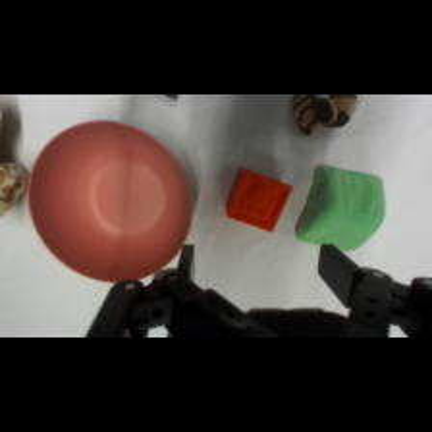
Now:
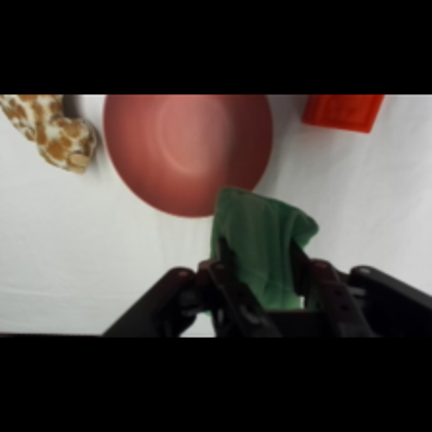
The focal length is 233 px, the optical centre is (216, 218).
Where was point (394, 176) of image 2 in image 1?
[300, 264]
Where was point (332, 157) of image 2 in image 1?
[250, 240]
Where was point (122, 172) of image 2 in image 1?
[40, 227]
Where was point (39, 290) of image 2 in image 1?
out of view
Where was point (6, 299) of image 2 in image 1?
out of view
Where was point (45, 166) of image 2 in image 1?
out of view
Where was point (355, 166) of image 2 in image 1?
[269, 251]
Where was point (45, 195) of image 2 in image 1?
out of view
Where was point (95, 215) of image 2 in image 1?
[8, 259]
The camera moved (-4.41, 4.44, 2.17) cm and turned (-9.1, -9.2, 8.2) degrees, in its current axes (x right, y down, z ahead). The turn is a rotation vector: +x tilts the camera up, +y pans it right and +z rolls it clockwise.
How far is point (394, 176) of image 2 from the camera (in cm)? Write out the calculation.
In image 1: (300, 264)
Lens distortion: small
Without the rotation = (300, 264) rotated by (9.1, 9.2, -8.2) degrees = (347, 213)
Disparity in x = 347 - 394 = -47 px
Pixels from centre = 347 - 216 = 131 px
Depth = (focal length * move right - pixels from centre * move ahead) / disparity = (233 * (-4.41) - 131 * 2.17) / (-47) = (-1027.53 - 284.27) / (-47) = -1311.8 / (-47) = 27.9 cm
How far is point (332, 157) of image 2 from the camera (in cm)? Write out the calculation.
In image 1: (250, 240)
Lens distortion: small
Without the rotation = (250, 240) rotated by (9.1, 9.2, -8.2) degrees = (290, 195)
Disparity in x = 290 - 332 = -42 px
Pixels from centre = 290 - 216 = 74 px
Depth = (focal length * move right - pixels from centre * move ahead) / disparity = (233 * (-4.41) - 74 * 2.17) / (-42) = (-1027.53 - 160.58) / (-42) = -1188.11 / (-42) = 28.3 cm
